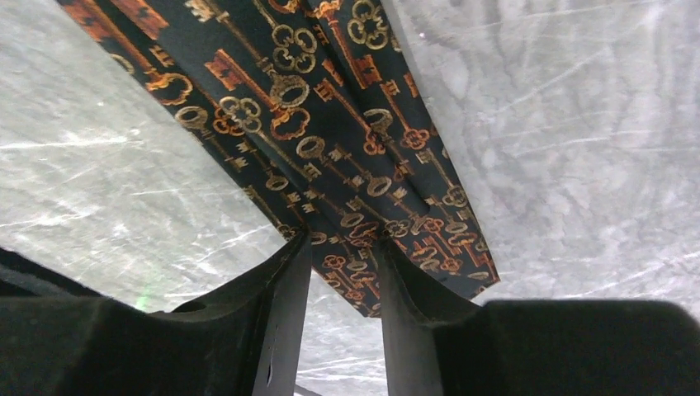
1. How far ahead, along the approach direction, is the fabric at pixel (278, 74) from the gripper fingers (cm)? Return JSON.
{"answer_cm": 0.7}
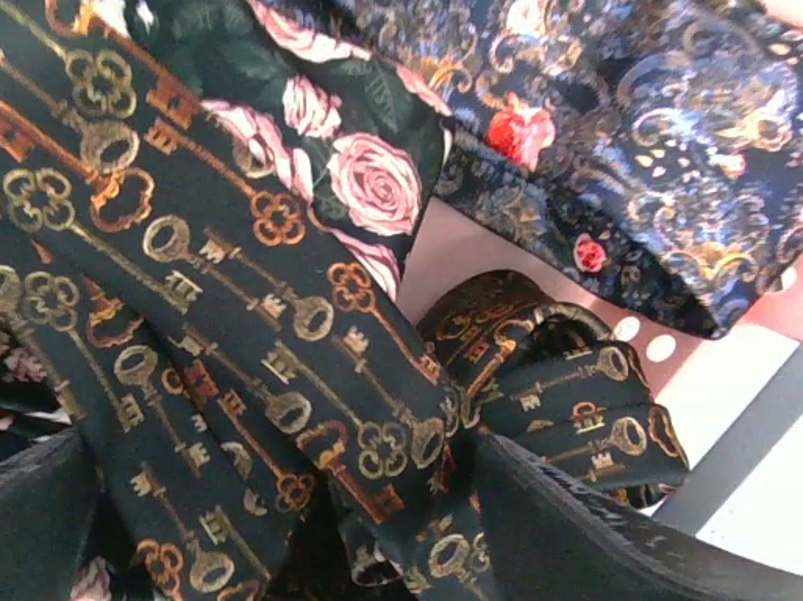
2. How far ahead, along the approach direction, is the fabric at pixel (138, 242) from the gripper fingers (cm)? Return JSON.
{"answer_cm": 1.3}
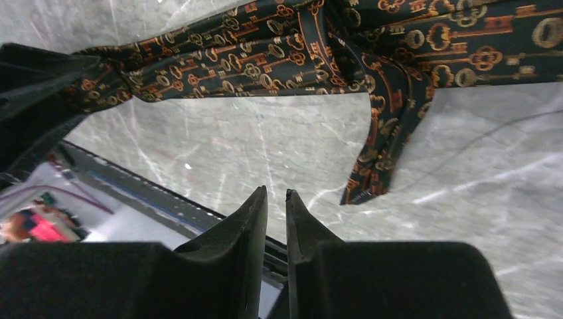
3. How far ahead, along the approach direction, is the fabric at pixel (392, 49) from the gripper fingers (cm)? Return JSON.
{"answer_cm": 4.8}
